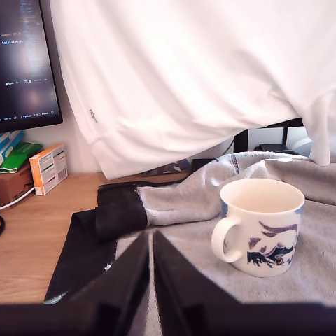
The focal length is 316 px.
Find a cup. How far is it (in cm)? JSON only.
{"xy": [262, 227], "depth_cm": 30.2}
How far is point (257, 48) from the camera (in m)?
0.424
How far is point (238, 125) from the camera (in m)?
0.458
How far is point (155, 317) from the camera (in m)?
0.290
